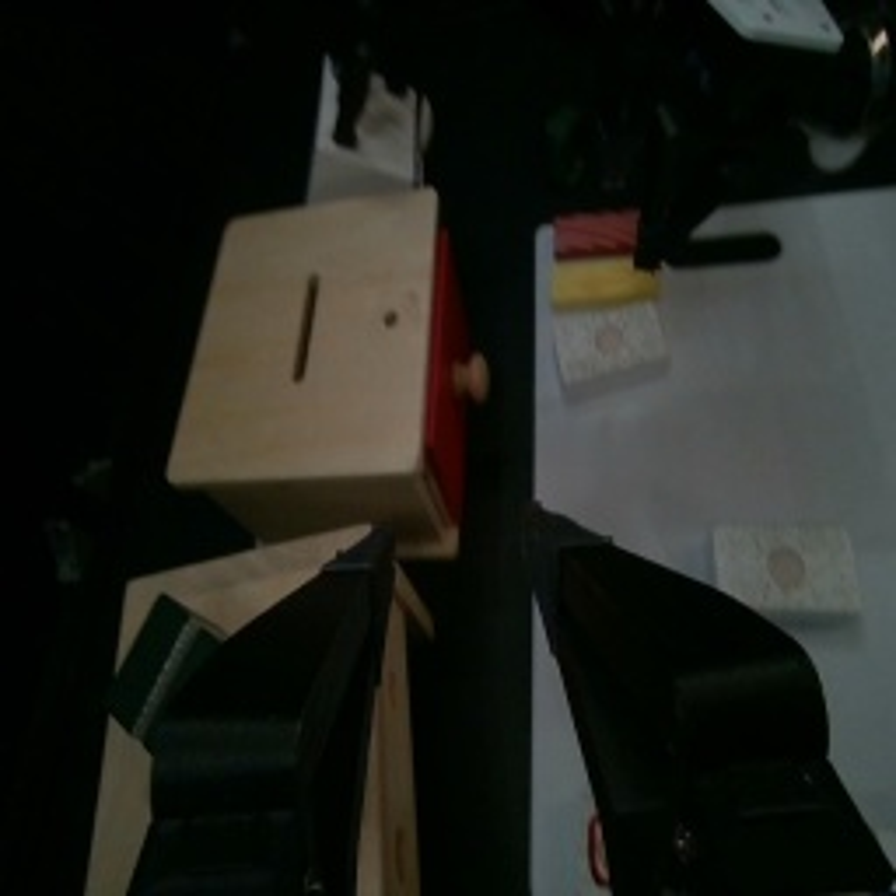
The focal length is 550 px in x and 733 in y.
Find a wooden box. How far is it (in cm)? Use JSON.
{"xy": [330, 379], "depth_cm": 29.7}
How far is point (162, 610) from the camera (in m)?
0.209
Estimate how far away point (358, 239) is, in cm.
32.6
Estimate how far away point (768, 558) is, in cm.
29.7
